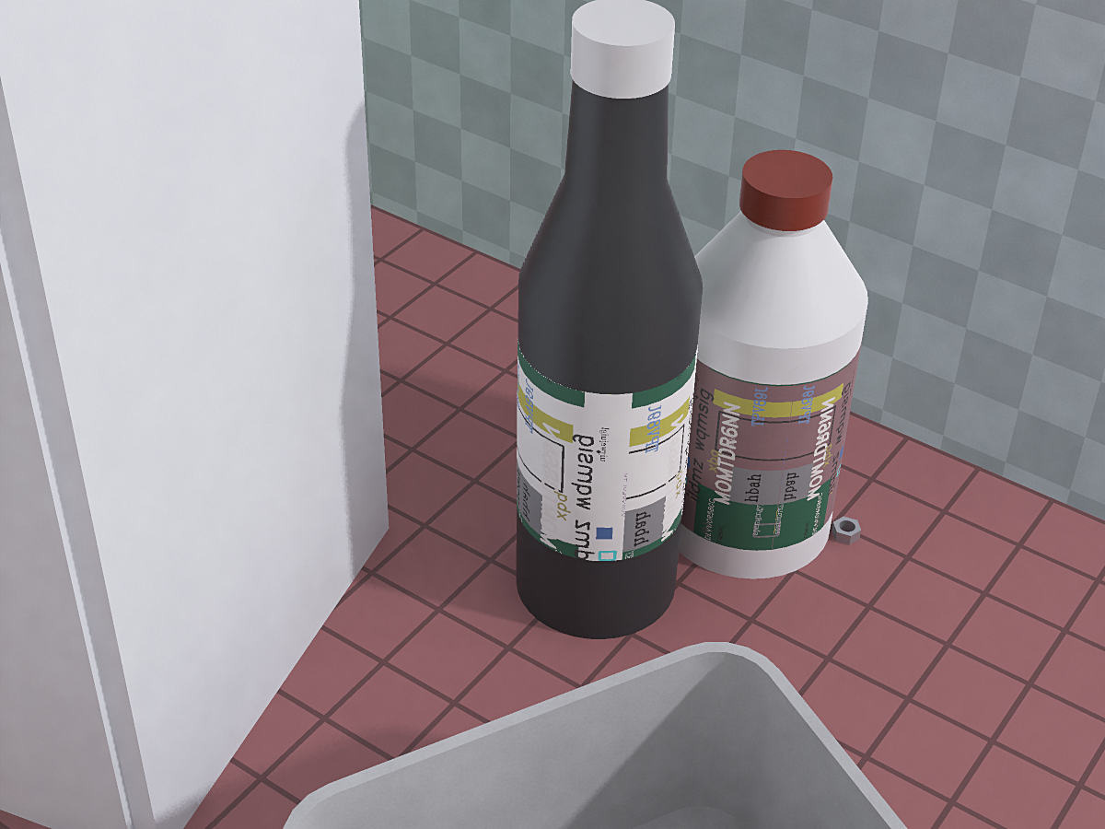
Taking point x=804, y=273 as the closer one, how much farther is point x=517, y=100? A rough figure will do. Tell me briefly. Around 48 centimeters deeper.
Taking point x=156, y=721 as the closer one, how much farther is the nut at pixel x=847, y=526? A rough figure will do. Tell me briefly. Around 15 centimeters deeper.
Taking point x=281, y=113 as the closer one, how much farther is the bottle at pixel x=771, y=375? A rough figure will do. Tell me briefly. Around 9 centimeters deeper.
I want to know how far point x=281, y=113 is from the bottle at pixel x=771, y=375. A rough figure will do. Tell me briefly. Approximately 19 centimeters.
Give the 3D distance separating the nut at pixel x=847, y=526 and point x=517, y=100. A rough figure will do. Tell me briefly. Approximately 47 centimeters.
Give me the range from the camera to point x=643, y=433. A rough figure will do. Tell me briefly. Point x=643, y=433 sits about 57 centimeters away.
